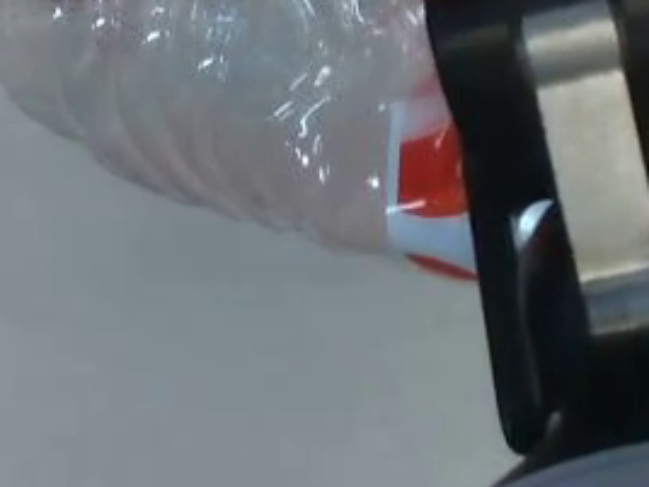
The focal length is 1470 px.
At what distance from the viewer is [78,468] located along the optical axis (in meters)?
0.618

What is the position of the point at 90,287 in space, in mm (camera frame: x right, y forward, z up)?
(-86, 546, -16)

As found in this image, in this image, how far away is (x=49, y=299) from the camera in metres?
0.551

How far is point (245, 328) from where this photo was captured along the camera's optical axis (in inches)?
21.83

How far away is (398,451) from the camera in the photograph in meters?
0.596

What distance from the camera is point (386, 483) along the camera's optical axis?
0.610 metres

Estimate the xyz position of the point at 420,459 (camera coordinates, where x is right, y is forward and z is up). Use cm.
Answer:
(3.9, 59.9, -8.8)

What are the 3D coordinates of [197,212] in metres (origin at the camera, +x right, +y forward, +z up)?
(-0.044, 0.515, 0.011)

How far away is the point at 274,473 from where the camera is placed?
0.611 metres

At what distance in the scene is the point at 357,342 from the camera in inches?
21.84

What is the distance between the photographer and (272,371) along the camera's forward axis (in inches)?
22.42

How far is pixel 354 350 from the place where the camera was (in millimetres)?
558
